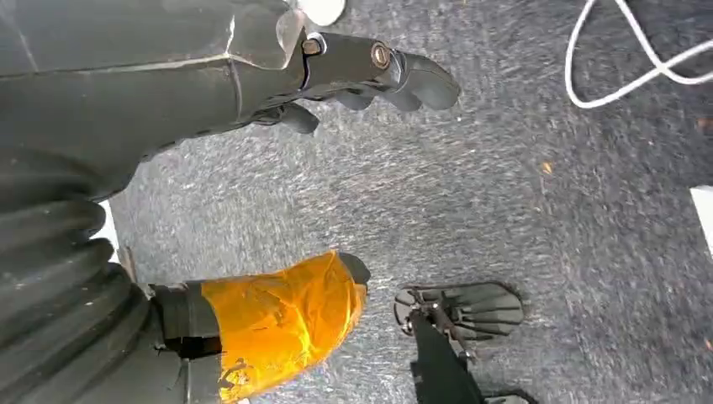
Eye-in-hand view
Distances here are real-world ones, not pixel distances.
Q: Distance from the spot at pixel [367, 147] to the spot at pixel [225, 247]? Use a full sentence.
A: Measured point to point, the spot at pixel [225, 247] and the spot at pixel [367, 147] are 46.6 centimeters apart.
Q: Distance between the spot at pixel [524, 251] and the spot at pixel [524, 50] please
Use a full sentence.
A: The estimated distance from the spot at pixel [524, 50] to the spot at pixel [524, 251] is 30.4 centimeters.
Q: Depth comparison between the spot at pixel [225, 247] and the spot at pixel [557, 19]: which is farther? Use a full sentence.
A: Out of the spot at pixel [225, 247] and the spot at pixel [557, 19], the one further from the camera is the spot at pixel [225, 247].
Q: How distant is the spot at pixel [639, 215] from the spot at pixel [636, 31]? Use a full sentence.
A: A string stretched from the spot at pixel [636, 31] to the spot at pixel [639, 215] would measure 23.9 centimeters.
